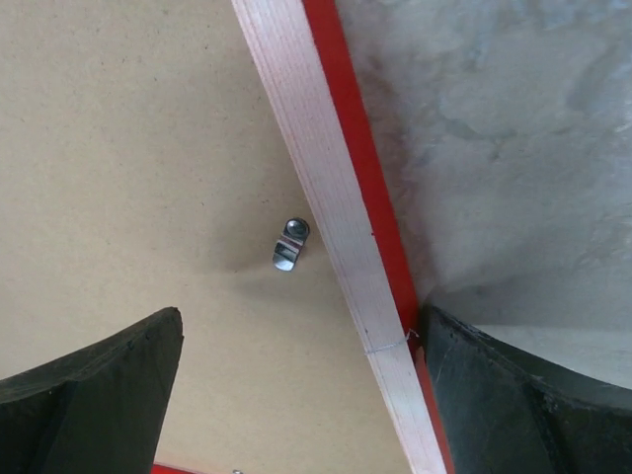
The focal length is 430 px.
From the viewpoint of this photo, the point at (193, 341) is 21.1 cm away.
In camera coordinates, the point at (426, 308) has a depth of 14.5 cm.
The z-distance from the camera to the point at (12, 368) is 33.3 cm.
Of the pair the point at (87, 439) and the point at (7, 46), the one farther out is the point at (7, 46).
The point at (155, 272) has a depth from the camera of 19.0 cm.
